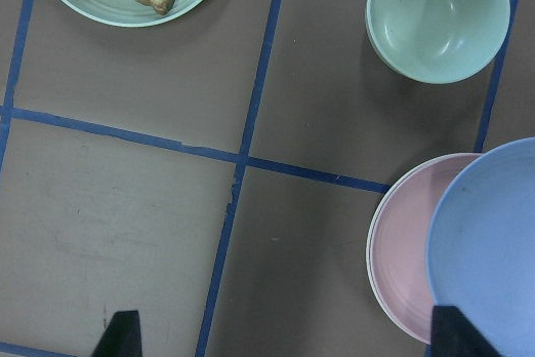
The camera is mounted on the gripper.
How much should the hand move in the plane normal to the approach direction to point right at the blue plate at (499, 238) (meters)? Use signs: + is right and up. (0.252, -0.072)
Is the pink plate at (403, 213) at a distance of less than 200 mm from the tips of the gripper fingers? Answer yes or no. no
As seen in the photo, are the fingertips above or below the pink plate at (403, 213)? below
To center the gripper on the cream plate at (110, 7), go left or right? left
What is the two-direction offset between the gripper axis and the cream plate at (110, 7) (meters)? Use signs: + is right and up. (-0.147, 0.163)
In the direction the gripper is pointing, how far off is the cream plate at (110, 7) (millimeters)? 327
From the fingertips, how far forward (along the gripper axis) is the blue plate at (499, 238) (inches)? 12.9
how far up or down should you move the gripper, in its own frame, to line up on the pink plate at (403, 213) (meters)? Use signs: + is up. -0.045
